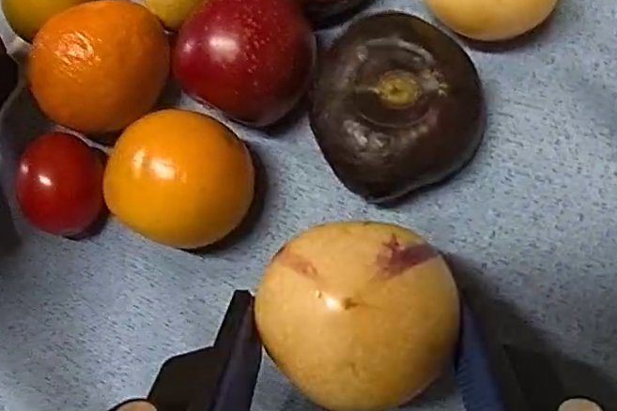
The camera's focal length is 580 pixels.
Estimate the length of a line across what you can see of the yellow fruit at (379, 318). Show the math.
Actual span ~ 3.9 cm
Endpoints: (255, 318), (459, 318)
Apparent span = 459 - 255 = 204 px
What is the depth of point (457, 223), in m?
0.142
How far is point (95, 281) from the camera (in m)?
0.159
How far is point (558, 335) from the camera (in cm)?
12.7
